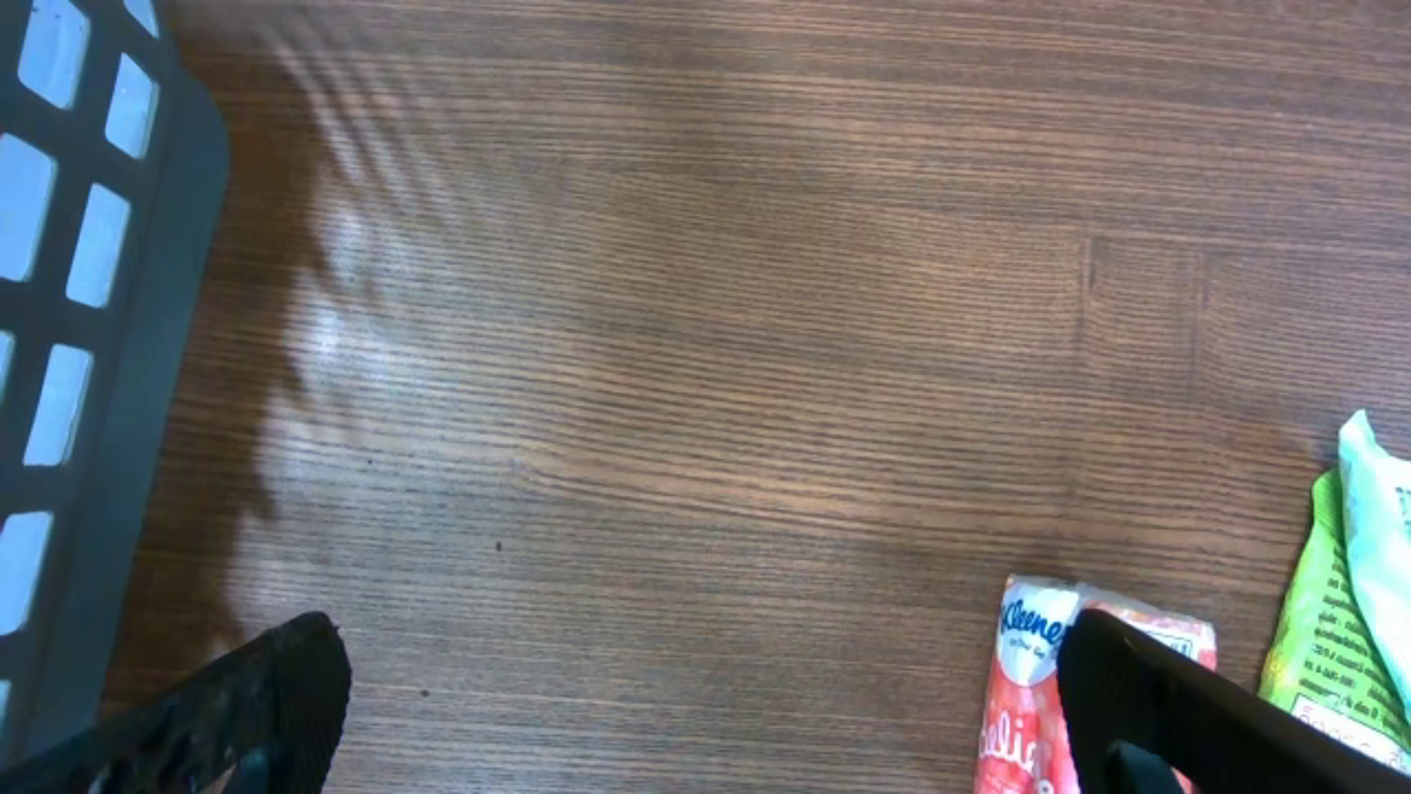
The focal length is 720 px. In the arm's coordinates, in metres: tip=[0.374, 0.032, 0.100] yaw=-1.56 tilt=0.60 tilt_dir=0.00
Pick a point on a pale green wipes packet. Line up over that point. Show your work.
Pale green wipes packet: at (1326, 682)
Going straight down, the gripper lands at: (698, 571)
Gap right in the image ≈ 0.169 m
Gap up in the image ≈ -0.027 m
Image right, in the arm's axes = (cos(yaw), sin(yaw)) = (cos(-1.56), sin(-1.56)) = (0.011, -1.000)
Image up, in the arm's axes = (-sin(yaw), cos(yaw)) = (1.000, 0.011)
Move = gap right × image right + gap up × image up = 0.169 × (0.011, -1.000) + (-0.027) × (1.000, 0.011) = (-0.025, -0.169) m
Goal = tip + move = (0.374, 0.032) + (-0.025, -0.169) = (0.349, -0.137) m
Length of the move = √((-0.025)² + (-0.169)²) = 0.171 m
Lined up already (within 0.02 m)? 0.171 ≥ 0.02, so no
